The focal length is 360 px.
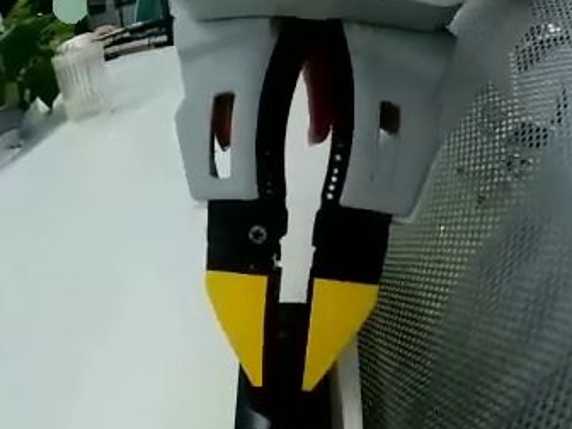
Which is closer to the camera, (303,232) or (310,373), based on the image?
(310,373)

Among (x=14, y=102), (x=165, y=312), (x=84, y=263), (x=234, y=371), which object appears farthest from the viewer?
(x=14, y=102)

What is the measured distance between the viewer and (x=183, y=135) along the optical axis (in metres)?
0.116

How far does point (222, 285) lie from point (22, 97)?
22.63 inches

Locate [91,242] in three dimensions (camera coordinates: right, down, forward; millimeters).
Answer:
(-146, 13, 243)

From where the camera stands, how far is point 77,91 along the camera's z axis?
47.3 centimetres

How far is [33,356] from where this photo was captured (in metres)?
0.160

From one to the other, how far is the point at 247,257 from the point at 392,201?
5.4cm

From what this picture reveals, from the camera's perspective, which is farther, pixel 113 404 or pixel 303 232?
pixel 303 232

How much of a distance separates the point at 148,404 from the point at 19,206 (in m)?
0.292

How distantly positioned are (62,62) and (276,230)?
52.4 cm

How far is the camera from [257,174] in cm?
11.8

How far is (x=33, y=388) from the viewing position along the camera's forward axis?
0.142m

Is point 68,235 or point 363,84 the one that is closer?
point 363,84

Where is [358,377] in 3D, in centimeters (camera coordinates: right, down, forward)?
(3.5, 7.5, 15.3)

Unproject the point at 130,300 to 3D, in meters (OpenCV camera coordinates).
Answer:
(-0.093, 0.047, 0.195)

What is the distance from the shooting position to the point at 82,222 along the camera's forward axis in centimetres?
26.7

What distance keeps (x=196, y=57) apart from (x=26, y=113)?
21.84 inches

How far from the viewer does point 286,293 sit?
7.67 inches

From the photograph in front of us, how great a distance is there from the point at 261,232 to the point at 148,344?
97 millimetres

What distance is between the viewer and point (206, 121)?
0.373 feet

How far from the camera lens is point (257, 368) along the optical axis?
0.440 ft

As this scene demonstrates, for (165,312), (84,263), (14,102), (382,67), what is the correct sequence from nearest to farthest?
(382,67), (165,312), (84,263), (14,102)
